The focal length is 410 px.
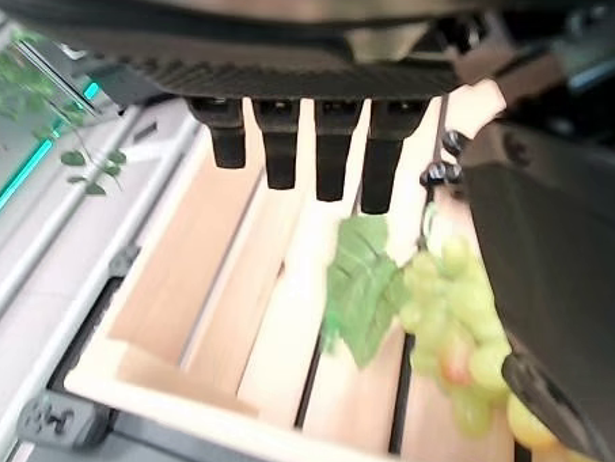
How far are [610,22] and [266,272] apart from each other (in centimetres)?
28.8

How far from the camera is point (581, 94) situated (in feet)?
0.19

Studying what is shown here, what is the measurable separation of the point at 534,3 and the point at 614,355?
5.9 cm

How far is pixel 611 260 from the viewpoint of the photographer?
63 millimetres

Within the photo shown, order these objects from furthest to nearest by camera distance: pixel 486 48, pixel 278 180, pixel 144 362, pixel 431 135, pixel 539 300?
pixel 431 135, pixel 144 362, pixel 278 180, pixel 539 300, pixel 486 48

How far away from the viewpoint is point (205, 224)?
0.954 feet

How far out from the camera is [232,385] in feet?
0.94

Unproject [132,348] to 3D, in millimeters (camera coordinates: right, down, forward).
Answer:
(-101, 67, 233)

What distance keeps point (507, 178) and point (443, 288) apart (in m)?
0.18

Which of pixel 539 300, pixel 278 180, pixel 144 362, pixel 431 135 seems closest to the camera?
pixel 539 300

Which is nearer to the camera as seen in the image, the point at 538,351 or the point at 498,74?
the point at 498,74

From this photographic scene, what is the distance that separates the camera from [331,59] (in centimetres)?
6.1

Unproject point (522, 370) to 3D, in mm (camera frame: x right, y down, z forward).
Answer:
(50, 32, 98)

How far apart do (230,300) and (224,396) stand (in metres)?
0.06

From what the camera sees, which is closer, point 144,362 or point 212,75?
point 212,75

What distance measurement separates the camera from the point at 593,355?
0.248 feet

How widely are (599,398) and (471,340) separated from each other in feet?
0.47

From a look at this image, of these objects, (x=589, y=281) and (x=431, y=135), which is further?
(x=431, y=135)

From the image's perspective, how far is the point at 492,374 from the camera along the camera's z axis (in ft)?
0.66

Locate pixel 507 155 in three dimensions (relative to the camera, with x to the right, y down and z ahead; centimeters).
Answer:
(3.3, -1.3, 6.9)

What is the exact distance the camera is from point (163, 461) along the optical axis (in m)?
0.27

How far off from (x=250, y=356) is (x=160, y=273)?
0.297 feet

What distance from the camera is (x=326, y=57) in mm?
61
